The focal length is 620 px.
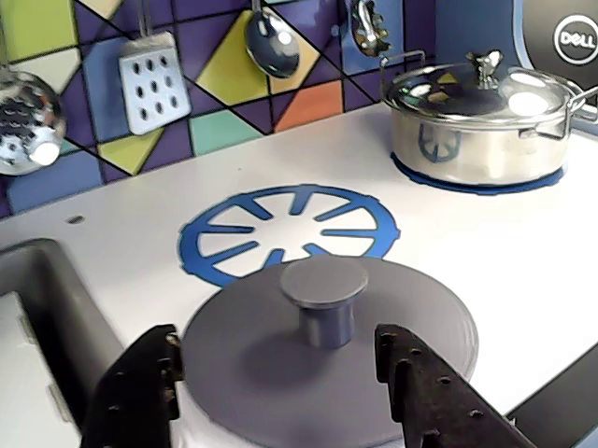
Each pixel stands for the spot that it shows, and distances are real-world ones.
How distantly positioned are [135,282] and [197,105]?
151 millimetres

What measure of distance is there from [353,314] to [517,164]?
13.1 centimetres

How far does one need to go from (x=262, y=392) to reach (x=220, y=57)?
243 mm

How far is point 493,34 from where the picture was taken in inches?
15.53

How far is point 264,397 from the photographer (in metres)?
0.175

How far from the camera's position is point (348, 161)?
0.348 metres

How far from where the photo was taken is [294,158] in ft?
1.181

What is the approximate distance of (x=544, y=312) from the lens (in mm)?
209

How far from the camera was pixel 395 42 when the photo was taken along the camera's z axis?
422mm

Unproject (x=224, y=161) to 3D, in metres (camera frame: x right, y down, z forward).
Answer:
(-0.057, -0.036, 0.366)

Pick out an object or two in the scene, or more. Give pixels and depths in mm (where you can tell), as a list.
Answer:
- blue burner ring [289,232]
- white counter [487,244]: 253 mm
- central knob [325,299]: 179 mm
- lid [329,350]: 190 mm

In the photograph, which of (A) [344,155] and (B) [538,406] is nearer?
(B) [538,406]

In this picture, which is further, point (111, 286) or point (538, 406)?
point (111, 286)

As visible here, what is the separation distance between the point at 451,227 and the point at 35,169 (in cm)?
21.4

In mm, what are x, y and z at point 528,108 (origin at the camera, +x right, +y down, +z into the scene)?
(98, -53, 284)

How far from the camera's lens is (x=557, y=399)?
0.172 metres

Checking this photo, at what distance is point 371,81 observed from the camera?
17.09 inches

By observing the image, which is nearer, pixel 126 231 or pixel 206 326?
pixel 206 326
